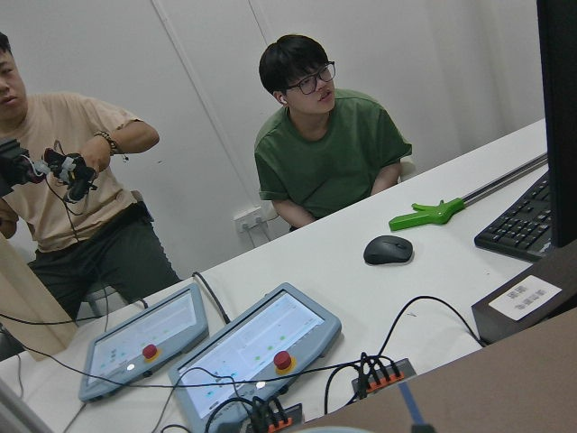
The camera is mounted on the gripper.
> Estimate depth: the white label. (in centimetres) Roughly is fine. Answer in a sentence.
From the viewpoint of this photo, the white label is 57 centimeters away.
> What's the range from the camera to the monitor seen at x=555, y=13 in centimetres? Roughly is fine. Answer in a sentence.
Relative to the camera, the monitor seen at x=555, y=13 sits at a depth of 39 centimeters.
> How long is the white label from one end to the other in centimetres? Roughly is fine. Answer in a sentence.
At its longest, the white label measures roughly 8 centimeters.
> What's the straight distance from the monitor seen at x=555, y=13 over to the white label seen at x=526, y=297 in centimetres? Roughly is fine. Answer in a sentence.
The actual distance between the monitor seen at x=555, y=13 and the white label seen at x=526, y=297 is close to 36 centimeters.
